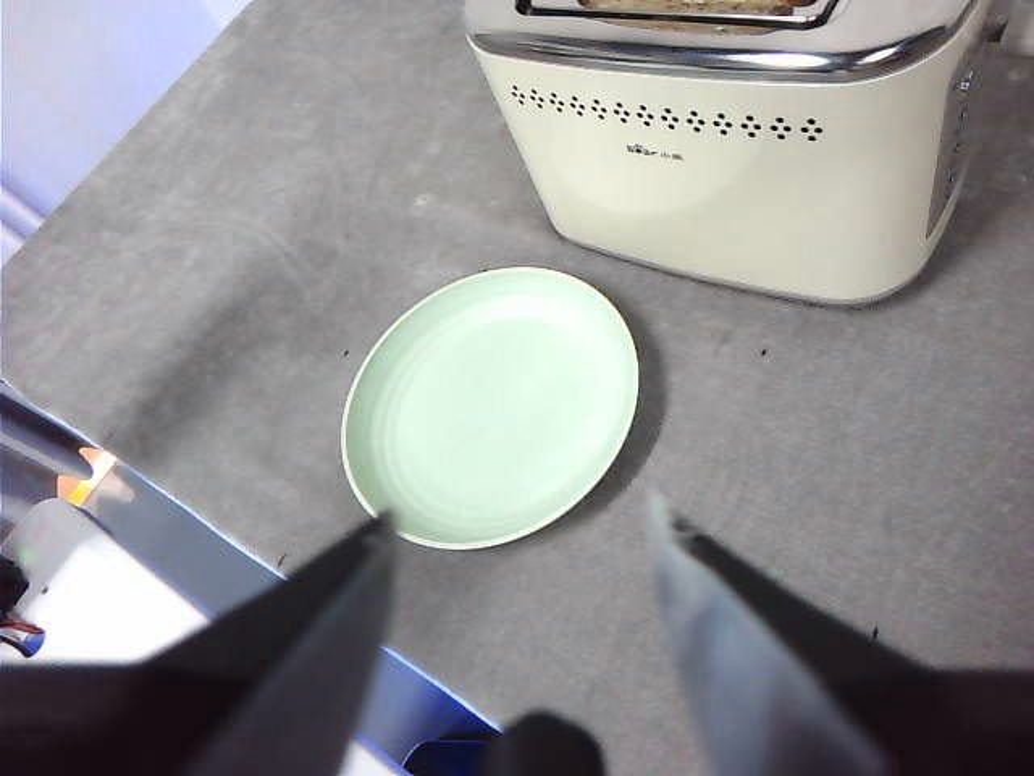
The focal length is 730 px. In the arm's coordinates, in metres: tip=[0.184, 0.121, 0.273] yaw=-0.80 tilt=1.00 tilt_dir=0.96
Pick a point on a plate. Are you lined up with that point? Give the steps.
Plate: at (490, 408)
Spot straight below the gripper: (688, 750)
Offset right in the picture ≈ -0.102 m
Offset up in the picture ≈ 0.202 m
Picture right, in the arm's axes = (cos(yaw), sin(yaw)) = (cos(-0.80), sin(-0.80)) = (0.697, -0.717)
Picture up, in the arm's axes = (-sin(yaw), cos(yaw)) = (0.717, 0.697)
Move = offset right * picture right + offset up * picture up = -0.102 * (0.697, -0.717) + 0.202 * (0.717, 0.697) = (0.074, 0.214) m
Target = tip + move = (0.184, 0.121) + (0.074, 0.214) = (0.258, 0.335) m
Distance to move = sqrt(0.074^2 + 0.214^2) = 0.226 m
Lined up (within 0.02 m)? 0.226 >= 0.02, so no
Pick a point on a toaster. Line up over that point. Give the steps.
Toaster: at (773, 146)
Spot straight below the gripper: (688, 750)
Offset right in the picture ≈ 0.081 m
Offset up in the picture ≈ 0.224 m
Picture right, in the arm's axes = (cos(yaw), sin(yaw)) = (cos(-0.80), sin(-0.80)) = (0.697, -0.717)
Picture up, in the arm's axes = (-sin(yaw), cos(yaw)) = (0.717, 0.697)
Move = offset right * picture right + offset up * picture up = 0.081 * (0.697, -0.717) + 0.224 * (0.717, 0.697) = (0.217, 0.098) m
Target = tip + move = (0.184, 0.121) + (0.217, 0.098) = (0.401, 0.219) m
Distance to move = sqrt(0.217^2 + 0.098^2) = 0.238 m
Lined up to begin with (within 0.02 m)? 0.238 >= 0.02, so no
